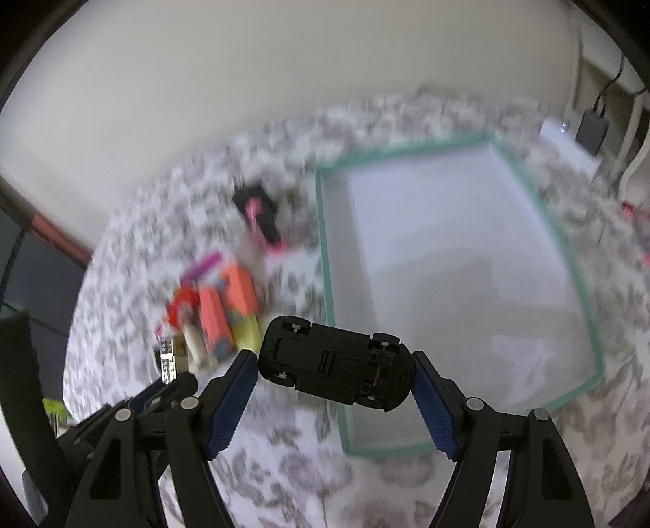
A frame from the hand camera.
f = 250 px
distance camera the spot at pixel (257,226)
Use centimeters.
Roughly 24.8 centimetres
What is the distance between the camera and the spot at pixel (488,328) in centimeters?
Roughly 18.2 centimetres
Give me the depth of the spot at pixel (237,176). Use centimeters.
Roughly 38.0 centimetres
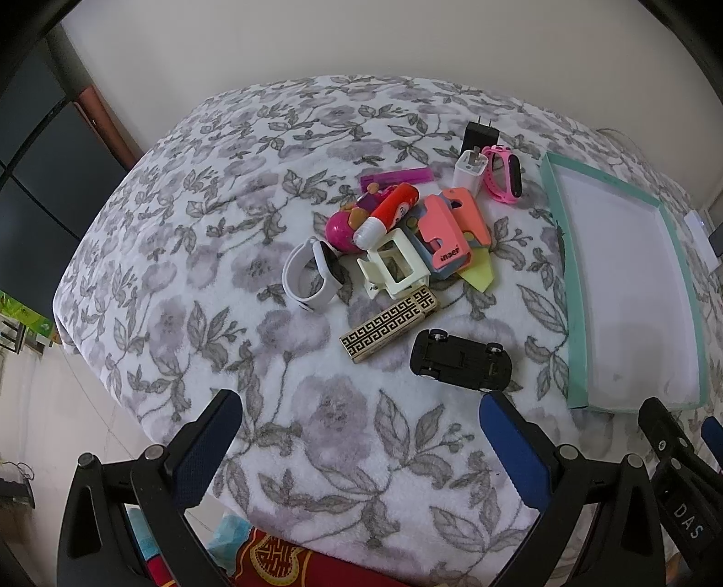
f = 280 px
distance camera the spot at pixel (544,448)
Use centimeters.
Roughly 6.3 centimetres
What is the distance between the camera and the spot at pixel (316,150) in centimeters?
Roughly 34.5 centimetres
Give me the depth of the spot at pixel (300,115). Use centimeters.
Roughly 40.5 centimetres
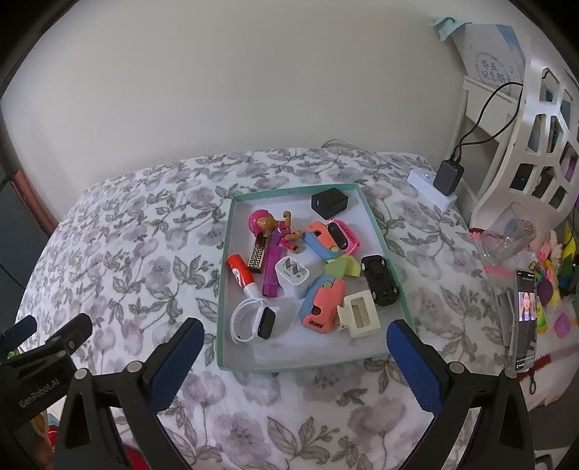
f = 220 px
distance camera the spot at pixel (173,208)
Use centimeters.
Roughly 43.6 centimetres
What is the distance between the camera and the spot at pixel (177,376) in centimeters?
Roughly 7.6 centimetres
Give me the depth of the spot at pixel (255,85). Use centimeters.
Roughly 43.3 centimetres
